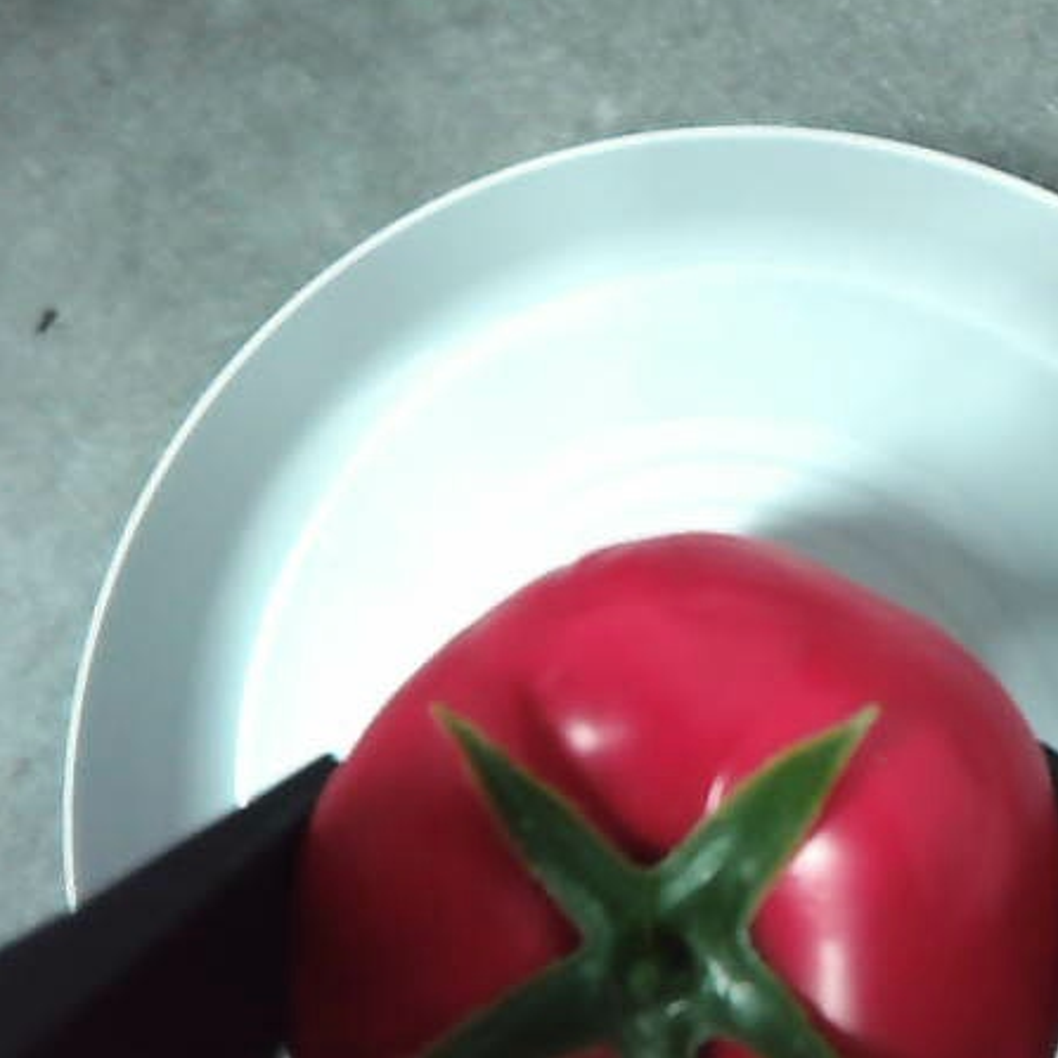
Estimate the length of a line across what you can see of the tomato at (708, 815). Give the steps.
Real size ≈ 6.5 cm
Edge pixels: (315, 815), (1056, 815)
Apparent size = 1056 − 315 = 741 px
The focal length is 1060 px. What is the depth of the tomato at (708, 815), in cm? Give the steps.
Distance from the camera = focal length × real size / apparent size = 1060 × 6.5 / 741 = 9.3 cm
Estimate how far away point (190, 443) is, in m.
0.159
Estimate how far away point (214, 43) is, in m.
0.181
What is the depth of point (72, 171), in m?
0.186
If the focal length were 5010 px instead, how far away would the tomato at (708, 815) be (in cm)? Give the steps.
Distance from the camera = focal length × real size / apparent size = 5010 × 6.5 / 741 = 43.9 cm
